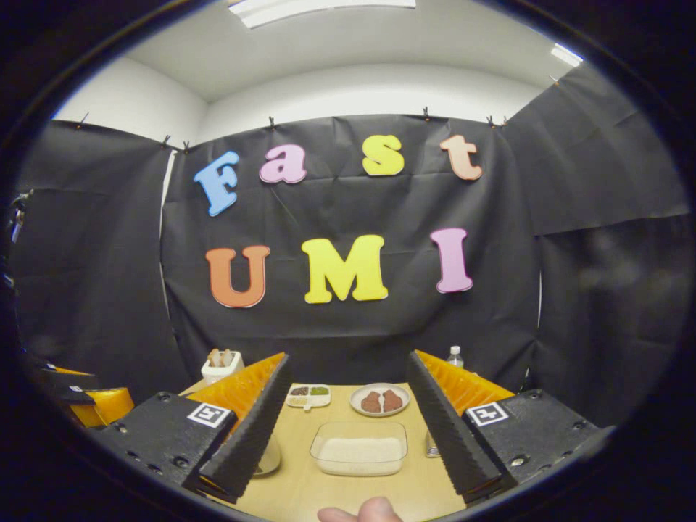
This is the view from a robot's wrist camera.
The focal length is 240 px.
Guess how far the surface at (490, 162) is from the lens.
95.9cm
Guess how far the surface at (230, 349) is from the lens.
92.4cm
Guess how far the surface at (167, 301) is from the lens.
85.7cm
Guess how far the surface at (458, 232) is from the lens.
94.4cm
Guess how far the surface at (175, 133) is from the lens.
127.4cm
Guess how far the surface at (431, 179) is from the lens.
98.4cm
